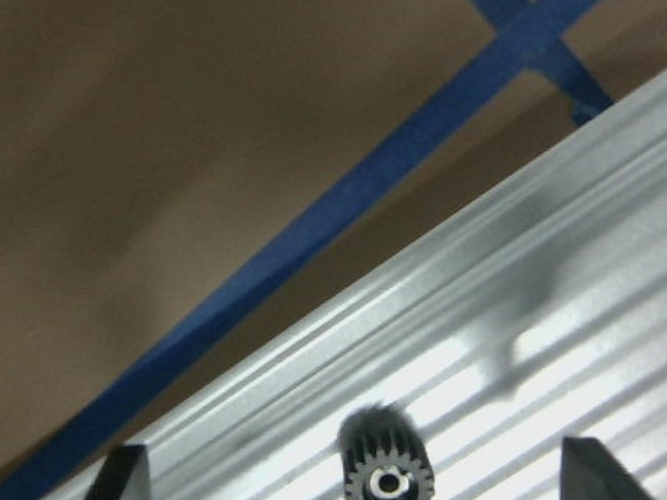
The distance between the lens and the spot at <291, 48> is 15.5 cm.
From the spot at <291, 48> to the spot at <439, 301> it is 7.0 cm.
In this image, the depth of the spot at <426, 153> is roughly 16.1 cm.
Measured point to point, the spot at <48, 414> and the spot at <32, 349> are 1.8 cm apart.
From the viewpoint of this photo, the spot at <439, 301> is 16.8 cm away.
A string stretched from the spot at <426, 153> to the spot at <146, 351> would measure 8.5 cm.
Judging by eye, the spot at <146, 351> is 17.0 cm from the camera.
